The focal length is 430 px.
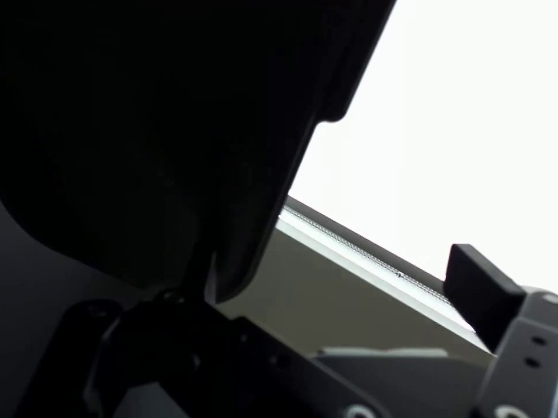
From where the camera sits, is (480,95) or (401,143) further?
(401,143)

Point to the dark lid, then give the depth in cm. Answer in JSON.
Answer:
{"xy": [138, 133], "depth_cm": 14.0}

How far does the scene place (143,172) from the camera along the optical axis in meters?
0.148

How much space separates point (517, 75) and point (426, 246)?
26.9 centimetres

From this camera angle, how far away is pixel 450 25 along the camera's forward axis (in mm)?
585

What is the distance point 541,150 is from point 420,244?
20.9 cm

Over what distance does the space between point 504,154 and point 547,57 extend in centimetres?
12.8

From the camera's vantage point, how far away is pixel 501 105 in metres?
0.589

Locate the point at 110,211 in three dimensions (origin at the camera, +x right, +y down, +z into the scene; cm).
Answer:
(-6.6, 0.1, 16.4)

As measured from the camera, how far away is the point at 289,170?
5.17 inches

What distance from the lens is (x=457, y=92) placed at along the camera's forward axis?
1.991ft

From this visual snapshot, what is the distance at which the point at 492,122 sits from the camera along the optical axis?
0.600 metres

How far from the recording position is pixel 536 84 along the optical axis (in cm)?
56.0

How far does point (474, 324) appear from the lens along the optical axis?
0.144m

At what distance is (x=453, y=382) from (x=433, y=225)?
0.620 m

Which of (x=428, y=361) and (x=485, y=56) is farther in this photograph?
(x=485, y=56)

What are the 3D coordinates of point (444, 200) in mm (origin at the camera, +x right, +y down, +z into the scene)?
(247, -13, 659)

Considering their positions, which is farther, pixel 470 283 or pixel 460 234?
pixel 460 234
